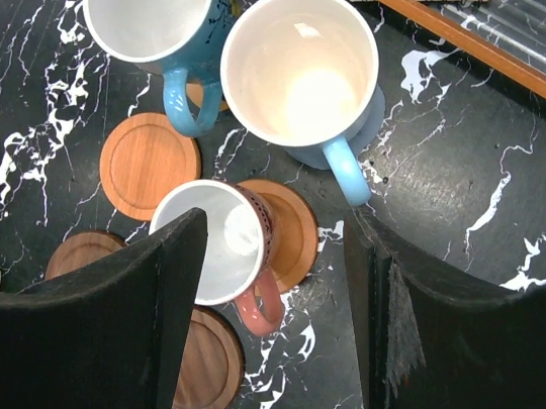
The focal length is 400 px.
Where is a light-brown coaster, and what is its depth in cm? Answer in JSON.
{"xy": [293, 258], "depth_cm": 29.7}
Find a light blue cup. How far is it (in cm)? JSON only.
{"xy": [298, 83], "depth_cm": 21.2}
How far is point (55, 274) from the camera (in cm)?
33.5
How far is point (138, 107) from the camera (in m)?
0.34
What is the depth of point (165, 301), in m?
0.10
